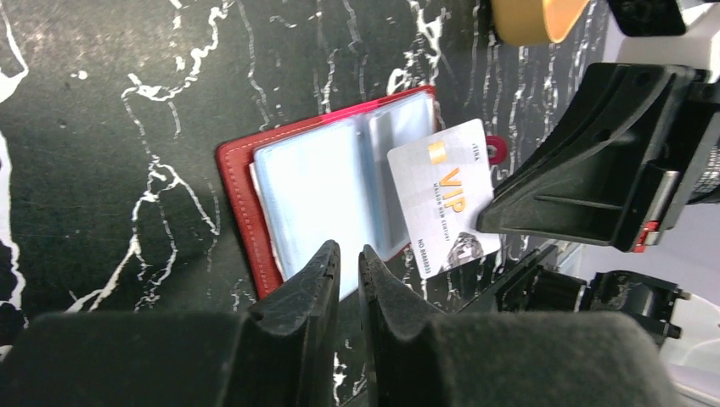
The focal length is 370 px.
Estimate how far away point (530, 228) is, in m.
0.218
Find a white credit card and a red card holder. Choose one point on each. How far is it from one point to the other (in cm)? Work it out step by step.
White credit card: pixel (438, 164), depth ≈ 19.8 cm
Red card holder: pixel (236, 152), depth ≈ 15.6 cm
Gap in the image plane ≈ 9.6 cm
Depth gap = 19.8 - 15.6 = 4.2 cm
Total distance = √(gap in the image plane² + depth gap²) = √(9.6² + 4.2²) = 10.5 cm
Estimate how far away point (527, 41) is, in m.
0.293
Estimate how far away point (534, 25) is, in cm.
27.6
